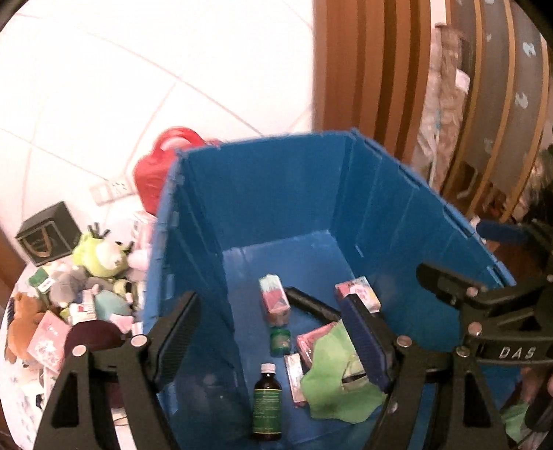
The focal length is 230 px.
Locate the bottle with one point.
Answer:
(267, 406)

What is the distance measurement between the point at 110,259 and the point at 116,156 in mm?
384

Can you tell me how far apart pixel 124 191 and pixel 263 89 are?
23.53 inches

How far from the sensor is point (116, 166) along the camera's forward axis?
2.011 ft

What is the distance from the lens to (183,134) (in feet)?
1.835

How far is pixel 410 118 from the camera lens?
697 mm

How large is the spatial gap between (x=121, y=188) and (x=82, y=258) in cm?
35.6

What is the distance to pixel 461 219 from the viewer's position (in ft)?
0.730

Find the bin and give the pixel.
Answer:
(270, 192)

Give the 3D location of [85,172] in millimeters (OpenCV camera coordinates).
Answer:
(-666, -193, 563)

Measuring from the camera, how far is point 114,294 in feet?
1.334

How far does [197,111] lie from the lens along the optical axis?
63.5 centimetres

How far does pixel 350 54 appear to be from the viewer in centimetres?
54.0

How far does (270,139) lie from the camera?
1.299 ft

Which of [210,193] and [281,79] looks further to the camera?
[281,79]

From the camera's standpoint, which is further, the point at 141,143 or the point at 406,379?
the point at 141,143

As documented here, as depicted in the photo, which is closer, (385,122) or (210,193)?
(210,193)

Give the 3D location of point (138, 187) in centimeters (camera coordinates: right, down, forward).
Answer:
(-39.6, -11.1, 55.5)

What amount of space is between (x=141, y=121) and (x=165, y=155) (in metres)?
0.182
